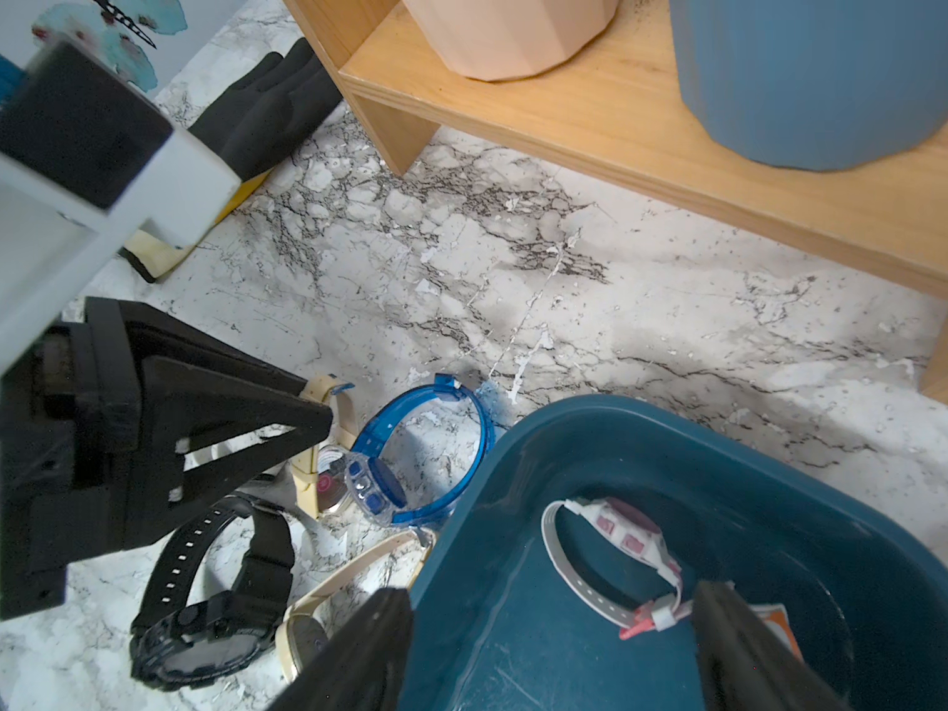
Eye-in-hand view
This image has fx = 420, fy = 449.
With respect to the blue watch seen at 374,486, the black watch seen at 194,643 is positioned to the left in the frame.
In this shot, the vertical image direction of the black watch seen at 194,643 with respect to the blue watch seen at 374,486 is down.
